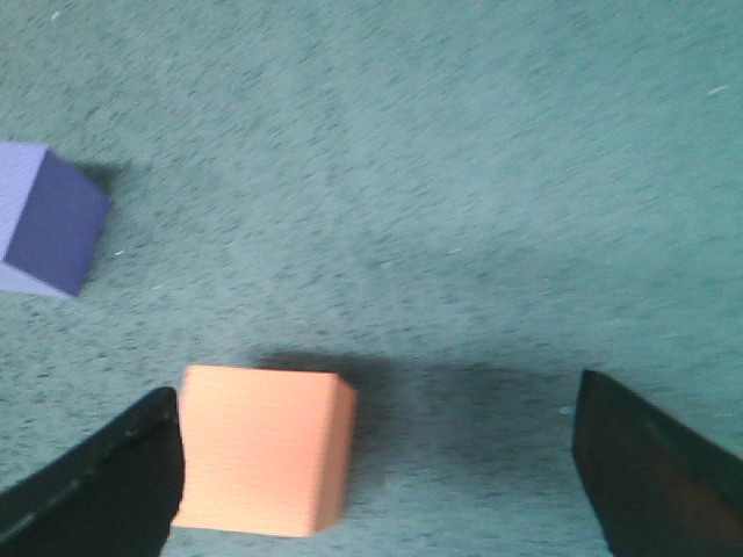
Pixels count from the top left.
Input: How far do I need to slide sideways to line up with the orange cube at pixel (267, 434)? (in meters)
Output: left: 0.042 metres
Input: How far above or below the gripper's pointing line is the orange cube at pixel (267, 434) in the wrist camera image? (in meters)
Output: down: 0.067 metres
Input: How far does the arm still need to advance before the fingertips are even with the orange cube at pixel (267, 434)? (in meters)
Output: 0.084 metres
Input: How deep is the purple cube at pixel (52, 209) relative to the fingertips, in the gripper's pointing direction? (in meters)
Output: 0.174 metres
